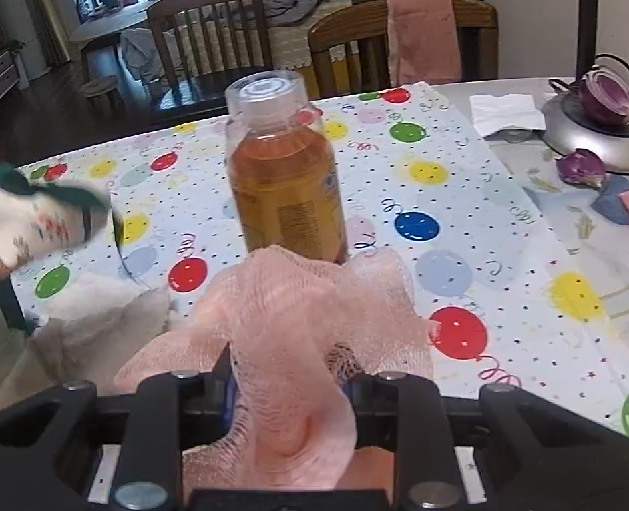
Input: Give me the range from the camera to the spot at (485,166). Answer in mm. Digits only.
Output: 490
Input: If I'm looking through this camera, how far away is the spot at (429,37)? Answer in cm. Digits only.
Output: 100
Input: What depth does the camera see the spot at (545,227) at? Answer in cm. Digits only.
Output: 41
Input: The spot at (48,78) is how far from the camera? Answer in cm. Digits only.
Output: 403
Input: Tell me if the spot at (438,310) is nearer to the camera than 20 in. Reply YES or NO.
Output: YES
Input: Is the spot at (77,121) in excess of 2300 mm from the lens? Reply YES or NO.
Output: YES
